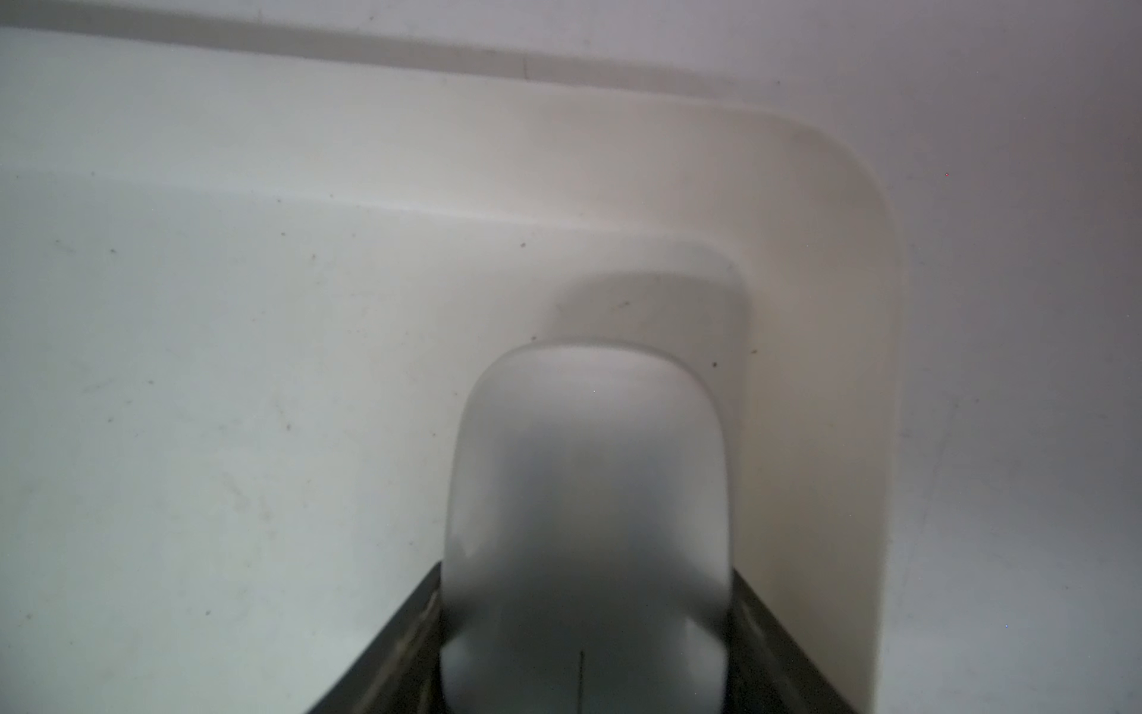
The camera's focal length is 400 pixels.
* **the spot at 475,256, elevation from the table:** 0.0 inches.
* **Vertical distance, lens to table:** 4.1 inches.
